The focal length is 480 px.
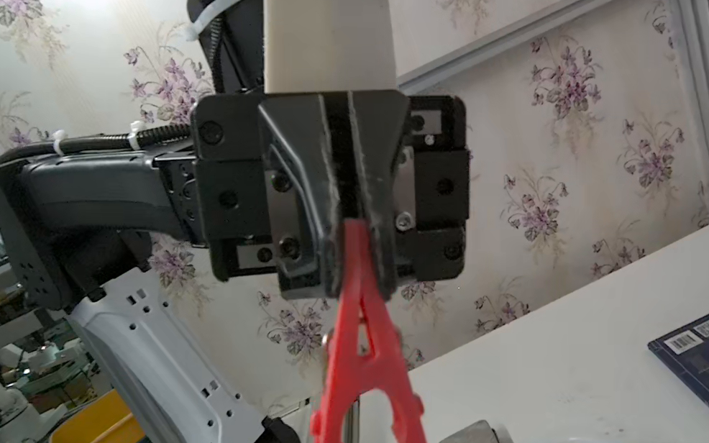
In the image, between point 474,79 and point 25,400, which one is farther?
point 25,400

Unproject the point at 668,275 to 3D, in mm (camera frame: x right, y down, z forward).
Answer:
(466, 74, 647)

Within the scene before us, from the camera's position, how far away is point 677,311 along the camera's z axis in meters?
0.573

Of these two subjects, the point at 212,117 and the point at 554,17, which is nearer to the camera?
the point at 212,117

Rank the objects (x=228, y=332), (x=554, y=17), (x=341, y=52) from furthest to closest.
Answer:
1. (x=228, y=332)
2. (x=554, y=17)
3. (x=341, y=52)

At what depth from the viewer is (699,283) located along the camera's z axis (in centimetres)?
59.9

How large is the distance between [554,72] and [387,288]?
72.8cm

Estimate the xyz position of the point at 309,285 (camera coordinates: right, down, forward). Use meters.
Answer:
(-0.013, 0.020, 0.163)

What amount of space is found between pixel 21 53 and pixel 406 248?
2.484 ft

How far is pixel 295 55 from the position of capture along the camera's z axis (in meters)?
0.172

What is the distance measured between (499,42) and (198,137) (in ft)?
2.058

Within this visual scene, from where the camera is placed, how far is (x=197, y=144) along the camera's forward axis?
18.5 centimetres

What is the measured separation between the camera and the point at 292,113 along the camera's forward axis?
6.37 inches

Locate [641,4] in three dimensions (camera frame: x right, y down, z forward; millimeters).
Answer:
(454, -319, 710)

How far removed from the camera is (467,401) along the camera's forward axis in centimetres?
63.2

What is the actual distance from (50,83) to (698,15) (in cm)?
95.1

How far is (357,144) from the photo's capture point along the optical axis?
0.153 metres

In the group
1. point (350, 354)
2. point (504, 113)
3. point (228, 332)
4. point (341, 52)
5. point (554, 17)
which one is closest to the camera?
point (350, 354)

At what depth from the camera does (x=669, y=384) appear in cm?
48.0

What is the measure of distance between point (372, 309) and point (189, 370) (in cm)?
40.7

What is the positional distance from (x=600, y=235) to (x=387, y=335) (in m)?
0.791

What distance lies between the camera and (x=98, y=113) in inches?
30.11

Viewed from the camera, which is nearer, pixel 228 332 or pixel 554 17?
pixel 554 17
